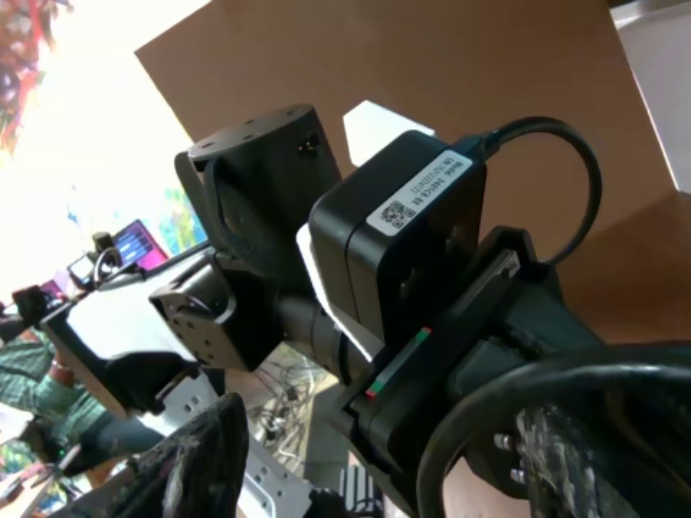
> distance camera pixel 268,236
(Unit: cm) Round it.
20 cm
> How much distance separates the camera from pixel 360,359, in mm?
183 mm
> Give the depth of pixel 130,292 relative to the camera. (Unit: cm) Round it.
35 cm
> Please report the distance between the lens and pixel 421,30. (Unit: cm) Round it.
87 cm
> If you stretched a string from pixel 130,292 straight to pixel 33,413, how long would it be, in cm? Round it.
162 cm
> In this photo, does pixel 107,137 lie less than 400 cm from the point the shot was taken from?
yes
